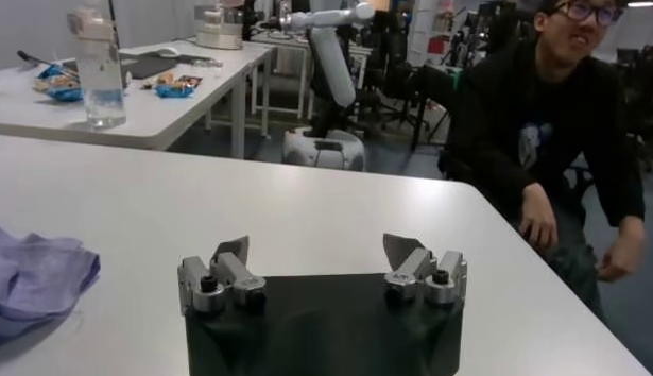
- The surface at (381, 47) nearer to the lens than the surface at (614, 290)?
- no
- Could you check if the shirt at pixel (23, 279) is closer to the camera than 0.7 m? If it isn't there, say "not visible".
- yes
